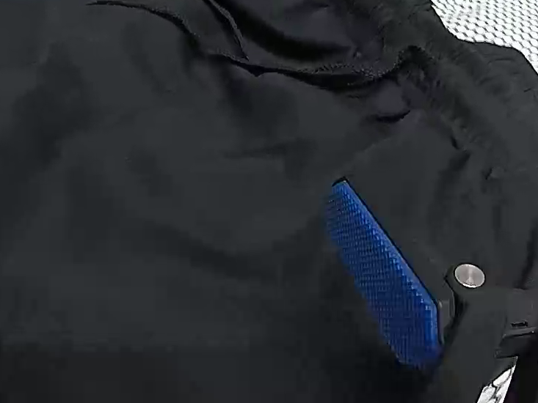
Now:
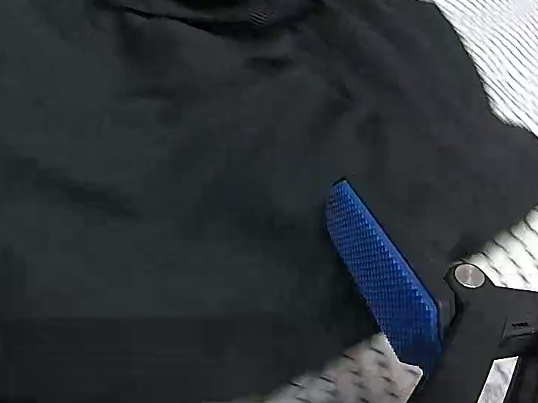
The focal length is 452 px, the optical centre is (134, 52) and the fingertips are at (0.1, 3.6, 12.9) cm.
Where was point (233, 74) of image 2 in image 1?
[348, 131]
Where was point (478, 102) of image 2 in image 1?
out of view
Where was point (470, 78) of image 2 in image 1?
out of view
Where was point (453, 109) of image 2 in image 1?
out of view
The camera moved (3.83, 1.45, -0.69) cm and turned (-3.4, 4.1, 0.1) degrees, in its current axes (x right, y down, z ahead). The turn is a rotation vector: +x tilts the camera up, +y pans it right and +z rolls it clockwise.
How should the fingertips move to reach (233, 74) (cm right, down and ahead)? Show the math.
Same point in image 1: (348, 131)
Lens distortion: too large to triangulate
Estimated depth: about 20.2 cm
Right of the camera = (x - centre x) * depth / focal length = (233 - 134) * 20.2 / 452 = 4.4 cm
Down from the camera = (y - centre y) * depth / focal length = (74 - 52) * 20.2 / 452 = 1.0 cm
From the fingertips = (right, down, depth) - fingertips = (4.4, 1.0, 20.2) - (0.1, 3.6, 12.9) = (4.3, -2.6, 7.3) cm
Between the fingers? no
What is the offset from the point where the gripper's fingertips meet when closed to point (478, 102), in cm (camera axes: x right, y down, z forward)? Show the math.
Same point in image 1: out of view, so can't triangulate
Estimated depth: about 15.3 cm
Right of the camera: about 14.9 cm
Down from the camera: about 2.2 cm
From the fingertips = (right, down, depth) - fingertips = (14.9, 2.2, 15.3) - (0.1, 3.6, 12.9) = (14.8, -1.4, 2.4) cm
Between the fingers? no
